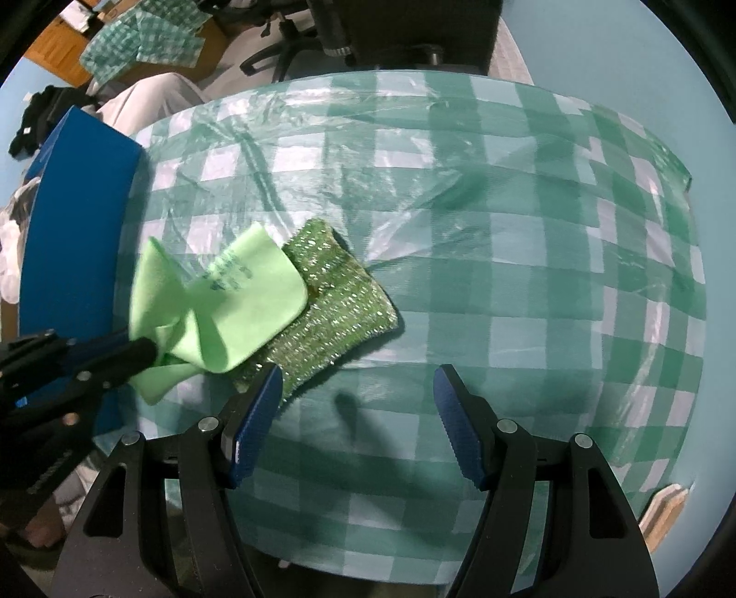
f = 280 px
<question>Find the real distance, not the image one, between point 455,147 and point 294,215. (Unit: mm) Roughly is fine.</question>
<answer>110</answer>
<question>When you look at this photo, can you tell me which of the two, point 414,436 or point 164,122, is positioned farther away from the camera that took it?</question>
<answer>point 164,122</answer>
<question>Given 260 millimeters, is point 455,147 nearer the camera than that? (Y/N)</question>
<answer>Y.</answer>
